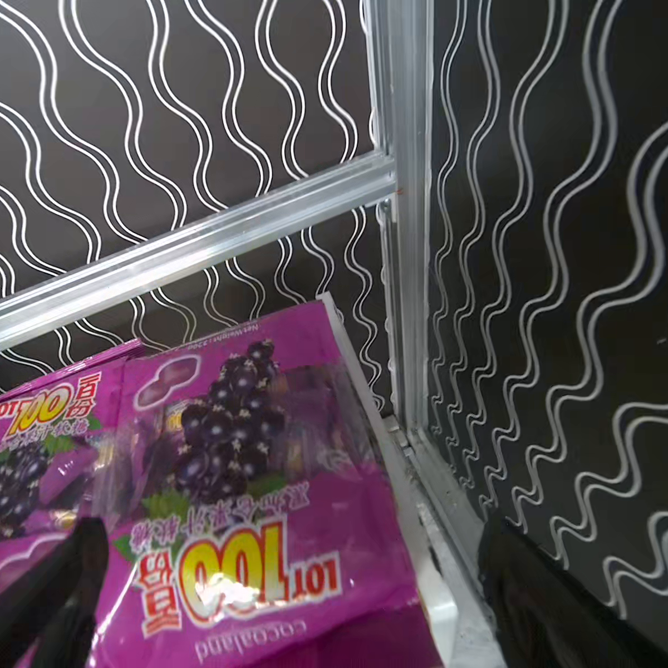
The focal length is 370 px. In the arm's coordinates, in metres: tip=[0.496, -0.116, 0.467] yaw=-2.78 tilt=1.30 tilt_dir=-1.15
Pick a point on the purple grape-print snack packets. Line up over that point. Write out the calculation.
Purple grape-print snack packets: pixel (241, 440)
Spot straight below the gripper: (325, 596)
Gap right in the image ≈ -0.033 m
Gap up in the image ≈ 0.055 m
Image right, in the arm's axes = (cos(yaw), sin(yaw)) = (cos(-2.78), sin(-2.78)) = (-0.935, -0.354)
Image up, in the arm's axes = (-sin(yaw), cos(yaw)) = (0.354, -0.935)
Move = gap right × image right + gap up × image up = -0.033 × (-0.935, -0.354) + 0.055 × (0.354, -0.935) = (0.050, -0.040) m
New position = tip + move = (0.496, -0.116) + (0.050, -0.040) = (0.546, -0.156) m
Distance to move = √(0.050² + (-0.040)²) = 0.064 m
Lined up before the move (within 0.02 m)? 0.064 ≥ 0.02, so no
